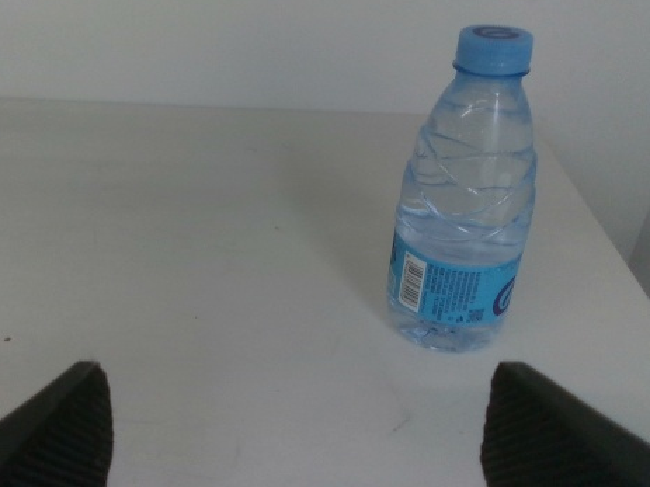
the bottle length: 16.3cm
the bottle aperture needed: 6.2cm
